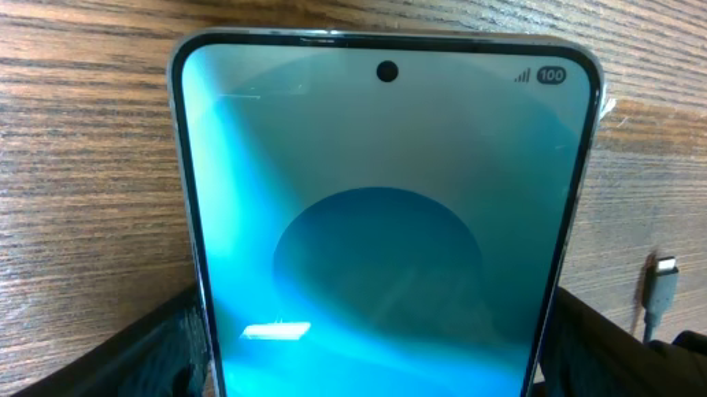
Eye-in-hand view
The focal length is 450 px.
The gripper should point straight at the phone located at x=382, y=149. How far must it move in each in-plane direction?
Right 0.1 centimetres / up 4.2 centimetres

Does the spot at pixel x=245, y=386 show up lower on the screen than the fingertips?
Yes

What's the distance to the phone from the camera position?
6.8 centimetres

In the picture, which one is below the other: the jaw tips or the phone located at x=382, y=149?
The jaw tips

